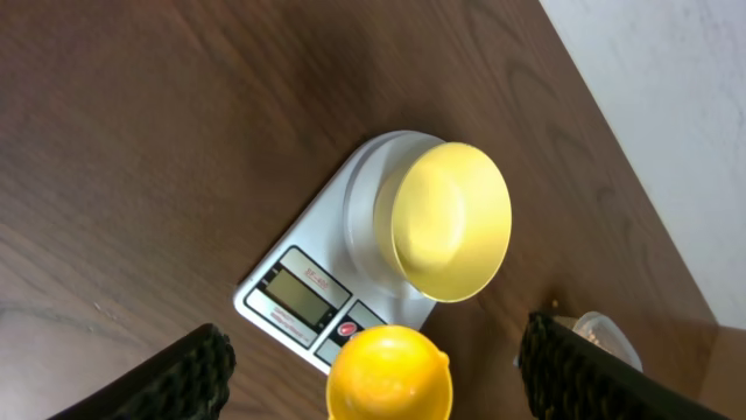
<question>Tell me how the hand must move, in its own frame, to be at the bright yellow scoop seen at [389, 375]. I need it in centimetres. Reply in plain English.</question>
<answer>For the tool tip to get to the bright yellow scoop seen at [389, 375], move it 0.8 cm to the right, 9.4 cm down and 7.0 cm forward.</answer>
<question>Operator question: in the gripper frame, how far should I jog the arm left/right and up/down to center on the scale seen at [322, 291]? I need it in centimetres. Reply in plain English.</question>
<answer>The alignment correction needed for the scale seen at [322, 291] in the gripper frame is 4.2 cm to the left and 11.5 cm down.</answer>
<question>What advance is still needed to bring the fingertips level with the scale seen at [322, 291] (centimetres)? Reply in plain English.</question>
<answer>To be level with the scale seen at [322, 291], the gripper must still advance 16.8 cm.</answer>
